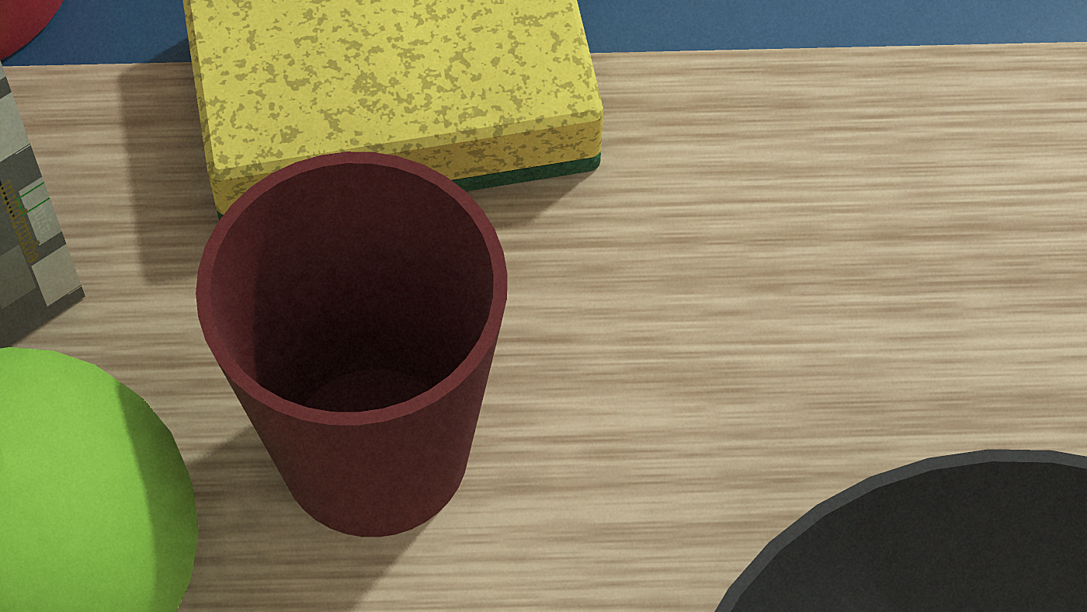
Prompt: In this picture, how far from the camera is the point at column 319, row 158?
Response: Around 49.2 centimeters.

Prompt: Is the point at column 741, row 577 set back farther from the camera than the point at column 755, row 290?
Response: No.

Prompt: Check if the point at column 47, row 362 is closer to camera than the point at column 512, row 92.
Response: Yes.

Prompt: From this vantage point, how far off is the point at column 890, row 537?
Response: I'd say 50.5 centimeters.

